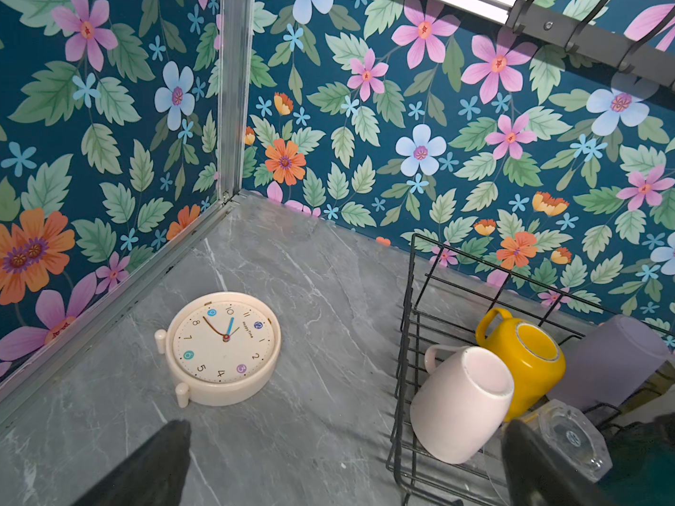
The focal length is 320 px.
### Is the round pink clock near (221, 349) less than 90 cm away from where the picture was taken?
yes

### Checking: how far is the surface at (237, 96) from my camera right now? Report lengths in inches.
23 in

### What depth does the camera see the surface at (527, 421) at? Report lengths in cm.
32 cm

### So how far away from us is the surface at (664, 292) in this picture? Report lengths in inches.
24 in

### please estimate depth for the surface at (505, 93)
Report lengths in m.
0.50 m

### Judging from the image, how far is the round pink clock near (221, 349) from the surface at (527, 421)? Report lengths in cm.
34 cm

